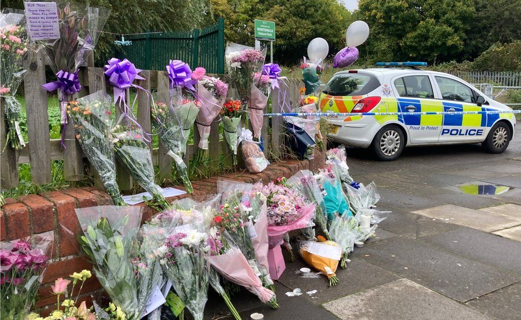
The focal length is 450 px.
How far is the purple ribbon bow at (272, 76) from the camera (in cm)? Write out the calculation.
Endpoints: (272, 62), (272, 88)
True size ~ 25.5 cm
Apparent size = 88 - 62 = 26 px
Depth = focal length * true size / apparent size = 450 * 25.5 / 26 = 441.3 cm
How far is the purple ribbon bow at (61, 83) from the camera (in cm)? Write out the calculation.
Endpoints: (42, 85), (80, 85)
True size ~ 24.1 cm
Apparent size = 80 - 42 = 38 px
Depth = focal length * true size / apparent size = 450 * 24.1 / 38 = 285.4 cm
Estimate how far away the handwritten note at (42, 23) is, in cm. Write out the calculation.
Endpoints: (42, 1), (42, 40)
True size ~ 22.7 cm
Apparent size = 40 - 1 = 39 px
Depth = focal length * true size / apparent size = 450 * 22.7 / 39 = 261.9 cm
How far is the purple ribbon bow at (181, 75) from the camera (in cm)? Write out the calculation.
Endpoints: (170, 60), (194, 91)
True size ~ 28.9 cm
Apparent size = sqrt((194 - 170)**2 + (91 - 60)**2) = 39 px
Depth = focal length * true size / apparent size = 450 * 28.9 / 39 = 333.5 cm
